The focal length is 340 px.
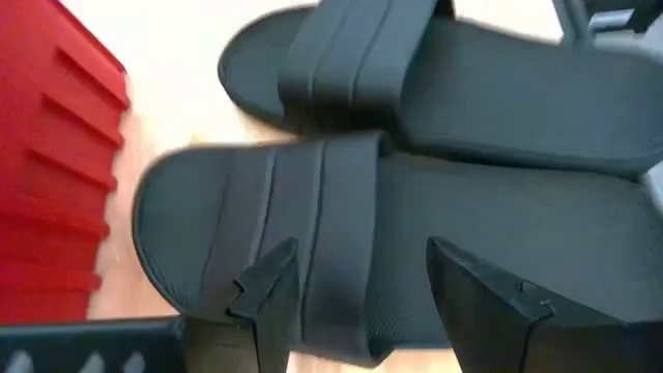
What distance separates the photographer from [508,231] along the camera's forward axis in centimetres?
16.8

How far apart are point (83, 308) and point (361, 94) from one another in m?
0.212

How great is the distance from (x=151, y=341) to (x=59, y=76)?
235 millimetres

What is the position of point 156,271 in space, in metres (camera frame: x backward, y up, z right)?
(-0.173, -0.043, -0.092)

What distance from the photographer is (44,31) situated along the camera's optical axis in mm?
191

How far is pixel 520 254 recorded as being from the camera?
16.4 cm

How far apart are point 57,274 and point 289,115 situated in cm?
16.0

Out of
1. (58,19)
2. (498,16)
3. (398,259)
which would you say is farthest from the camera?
(498,16)

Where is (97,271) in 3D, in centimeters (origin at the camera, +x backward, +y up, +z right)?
(-22.1, -5.5, -15.7)

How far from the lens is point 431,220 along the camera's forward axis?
17.3cm

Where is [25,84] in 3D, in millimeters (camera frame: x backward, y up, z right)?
(-176, 56, -163)

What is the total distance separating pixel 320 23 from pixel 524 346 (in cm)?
19.0

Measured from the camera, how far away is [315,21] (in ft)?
0.648

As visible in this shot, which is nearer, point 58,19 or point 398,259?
point 398,259

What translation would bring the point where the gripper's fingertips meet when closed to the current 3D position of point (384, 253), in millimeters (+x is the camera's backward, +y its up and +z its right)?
(-57, -12, 15)

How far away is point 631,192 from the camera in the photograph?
0.171 m

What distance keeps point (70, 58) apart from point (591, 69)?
31.5 cm

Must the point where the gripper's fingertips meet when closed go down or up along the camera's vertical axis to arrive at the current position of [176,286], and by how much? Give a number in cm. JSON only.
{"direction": "down", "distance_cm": 3.0}

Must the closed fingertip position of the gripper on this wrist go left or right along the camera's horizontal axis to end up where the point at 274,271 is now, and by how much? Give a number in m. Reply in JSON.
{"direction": "left", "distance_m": 0.024}

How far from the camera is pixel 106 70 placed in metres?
0.244

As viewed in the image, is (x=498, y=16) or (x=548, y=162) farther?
(x=498, y=16)

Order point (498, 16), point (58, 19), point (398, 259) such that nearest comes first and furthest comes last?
point (398, 259)
point (58, 19)
point (498, 16)

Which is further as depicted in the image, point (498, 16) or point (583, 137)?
point (498, 16)

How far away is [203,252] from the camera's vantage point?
17.4 cm

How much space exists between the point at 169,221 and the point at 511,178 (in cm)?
18.7

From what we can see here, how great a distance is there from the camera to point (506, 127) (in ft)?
0.611

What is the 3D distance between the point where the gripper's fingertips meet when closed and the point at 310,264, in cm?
4.6
